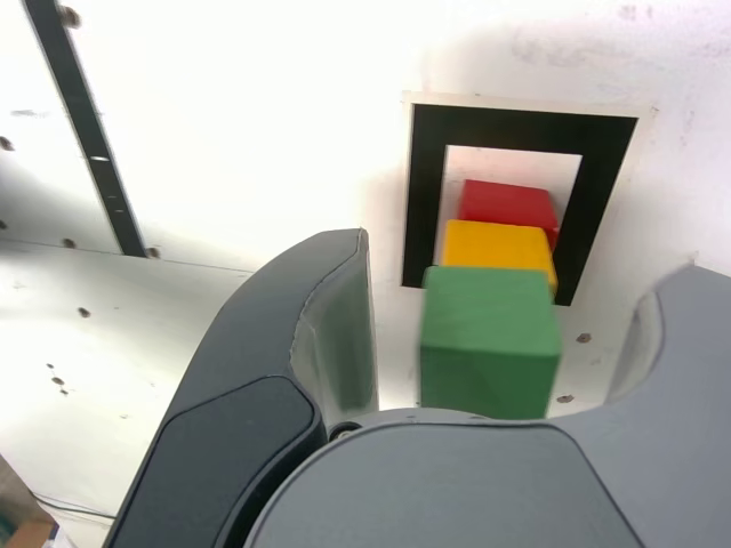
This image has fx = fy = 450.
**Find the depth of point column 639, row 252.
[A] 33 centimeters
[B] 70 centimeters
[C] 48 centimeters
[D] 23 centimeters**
D

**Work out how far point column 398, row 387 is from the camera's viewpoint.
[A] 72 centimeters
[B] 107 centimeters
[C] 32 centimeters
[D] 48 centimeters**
C

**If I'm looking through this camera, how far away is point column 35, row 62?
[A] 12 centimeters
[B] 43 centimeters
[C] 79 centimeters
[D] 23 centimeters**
D

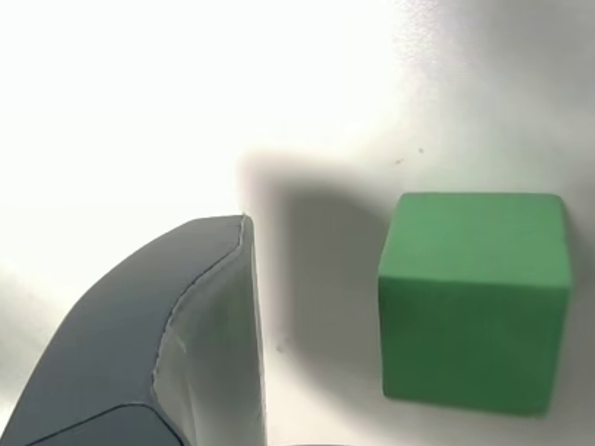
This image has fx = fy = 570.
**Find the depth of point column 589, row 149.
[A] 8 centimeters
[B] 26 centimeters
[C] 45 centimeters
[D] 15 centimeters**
D

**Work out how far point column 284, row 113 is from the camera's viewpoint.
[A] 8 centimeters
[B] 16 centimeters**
B

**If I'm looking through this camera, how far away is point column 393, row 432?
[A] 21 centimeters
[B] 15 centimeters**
A

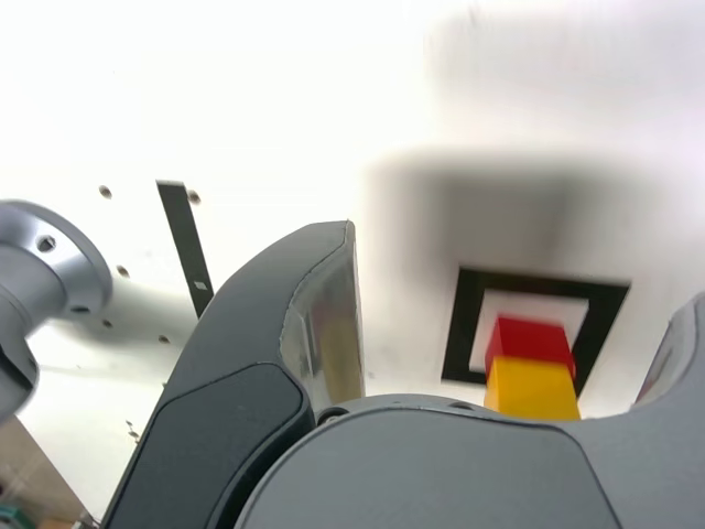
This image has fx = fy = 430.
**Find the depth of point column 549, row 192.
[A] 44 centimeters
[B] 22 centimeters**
B

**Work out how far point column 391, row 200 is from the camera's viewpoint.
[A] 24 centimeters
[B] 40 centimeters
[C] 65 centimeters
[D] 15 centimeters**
A

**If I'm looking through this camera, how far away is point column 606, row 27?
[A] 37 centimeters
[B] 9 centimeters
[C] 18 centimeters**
C

